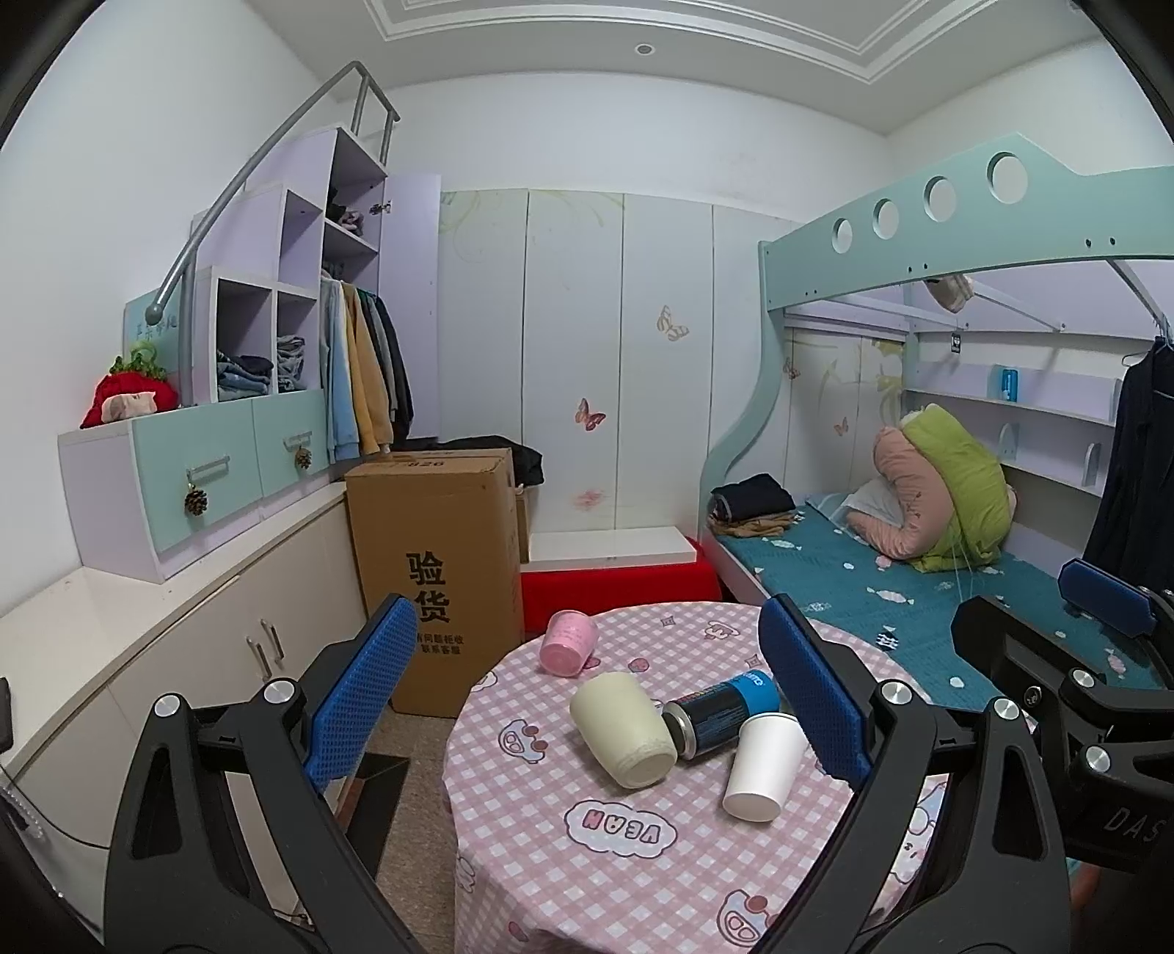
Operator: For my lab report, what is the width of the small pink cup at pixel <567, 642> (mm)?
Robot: Somewhere near 62 mm.
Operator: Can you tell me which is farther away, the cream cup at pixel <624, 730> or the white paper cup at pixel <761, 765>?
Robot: The cream cup.
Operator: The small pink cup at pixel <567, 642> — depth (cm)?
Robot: Estimated at 50.3 cm.
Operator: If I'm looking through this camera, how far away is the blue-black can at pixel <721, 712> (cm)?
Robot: It's 36.1 cm away.
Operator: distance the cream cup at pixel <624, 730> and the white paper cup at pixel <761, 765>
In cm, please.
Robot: Around 12.2 cm.
